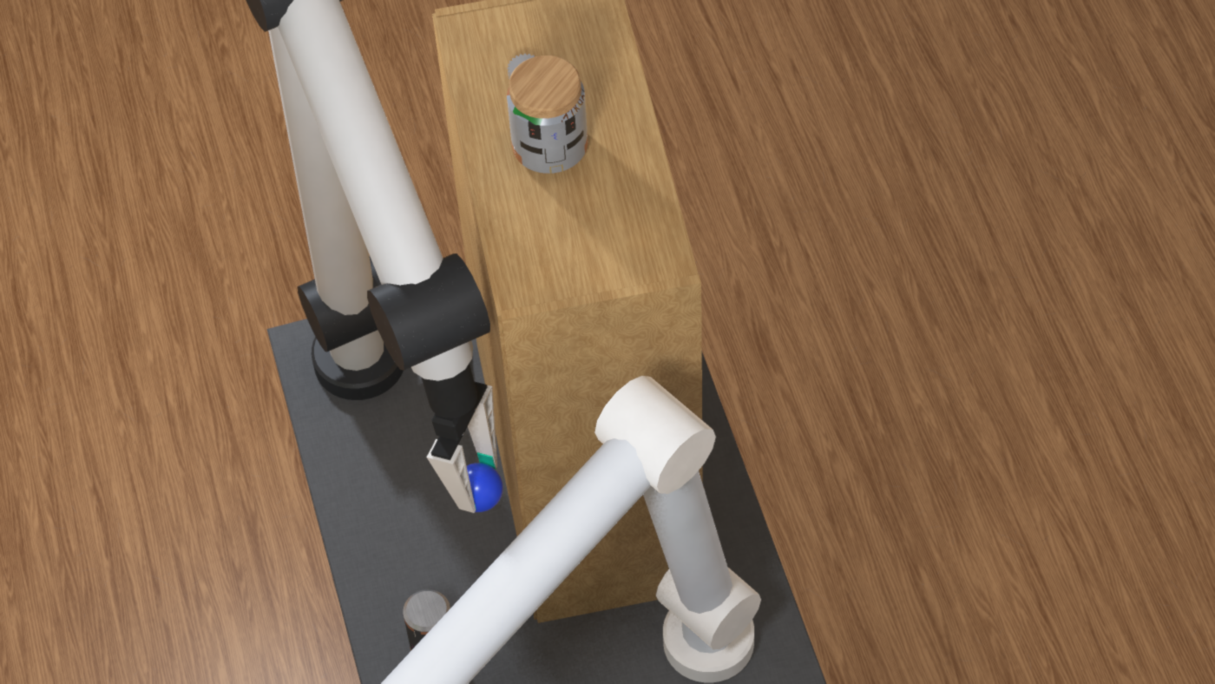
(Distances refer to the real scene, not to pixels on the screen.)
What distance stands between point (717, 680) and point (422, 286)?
69.7 cm

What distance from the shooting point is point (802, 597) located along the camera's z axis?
4.09 metres

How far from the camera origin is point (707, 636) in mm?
2940

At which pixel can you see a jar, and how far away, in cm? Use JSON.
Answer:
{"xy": [547, 115], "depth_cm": 258.2}

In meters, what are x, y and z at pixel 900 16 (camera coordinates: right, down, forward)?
(0.524, -0.583, 4.729)

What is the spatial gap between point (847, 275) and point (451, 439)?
5.803 feet

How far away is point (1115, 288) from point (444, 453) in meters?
1.94

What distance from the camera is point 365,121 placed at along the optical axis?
260.3cm

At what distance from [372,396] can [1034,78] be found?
1.80 m

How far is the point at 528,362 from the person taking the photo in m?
2.64

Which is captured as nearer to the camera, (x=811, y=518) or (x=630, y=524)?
(x=630, y=524)

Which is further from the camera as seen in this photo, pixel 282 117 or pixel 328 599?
pixel 282 117

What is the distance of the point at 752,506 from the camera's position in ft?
10.40

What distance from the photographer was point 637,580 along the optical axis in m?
3.05

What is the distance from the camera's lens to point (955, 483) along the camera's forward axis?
4.19m

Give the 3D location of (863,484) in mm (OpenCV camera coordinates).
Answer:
(405, 226, 4195)

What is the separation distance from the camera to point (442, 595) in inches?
116.77

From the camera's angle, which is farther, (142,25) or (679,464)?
(142,25)
